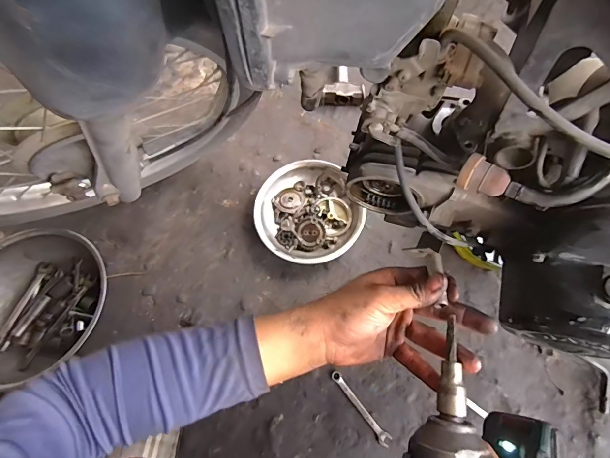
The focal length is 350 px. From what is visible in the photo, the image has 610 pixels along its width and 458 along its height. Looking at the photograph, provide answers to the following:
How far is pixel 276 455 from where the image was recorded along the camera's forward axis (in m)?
0.575

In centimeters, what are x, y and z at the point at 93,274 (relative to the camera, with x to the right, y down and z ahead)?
(-39.0, 8.4, 65.4)

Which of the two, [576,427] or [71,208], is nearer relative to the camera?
[576,427]

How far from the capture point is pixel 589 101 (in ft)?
0.711

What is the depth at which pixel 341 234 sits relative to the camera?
680 mm

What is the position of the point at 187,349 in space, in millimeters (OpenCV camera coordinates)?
(-103, 106, 308)

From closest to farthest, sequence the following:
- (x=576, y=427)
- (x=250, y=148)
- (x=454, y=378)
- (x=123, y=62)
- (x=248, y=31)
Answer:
(x=248, y=31)
(x=123, y=62)
(x=454, y=378)
(x=576, y=427)
(x=250, y=148)

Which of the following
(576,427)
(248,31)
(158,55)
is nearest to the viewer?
(248,31)

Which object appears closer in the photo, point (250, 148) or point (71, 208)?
point (71, 208)

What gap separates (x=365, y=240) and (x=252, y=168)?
28.8 centimetres

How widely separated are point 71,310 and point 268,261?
0.359 metres

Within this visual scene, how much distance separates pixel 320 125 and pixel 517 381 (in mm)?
620

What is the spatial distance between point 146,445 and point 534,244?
0.588m

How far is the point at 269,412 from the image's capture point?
1.966 feet

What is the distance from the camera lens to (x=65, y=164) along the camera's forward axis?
446 millimetres

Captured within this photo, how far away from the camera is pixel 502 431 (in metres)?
0.364

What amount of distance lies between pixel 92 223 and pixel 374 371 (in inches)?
24.29

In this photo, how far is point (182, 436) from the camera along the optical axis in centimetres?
58.6

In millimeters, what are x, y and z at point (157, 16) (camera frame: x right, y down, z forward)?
(-83, -119, 198)

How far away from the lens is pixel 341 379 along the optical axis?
0.598 metres

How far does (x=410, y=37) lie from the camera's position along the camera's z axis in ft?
0.558

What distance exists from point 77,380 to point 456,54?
0.384 m

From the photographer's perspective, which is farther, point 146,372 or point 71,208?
point 71,208
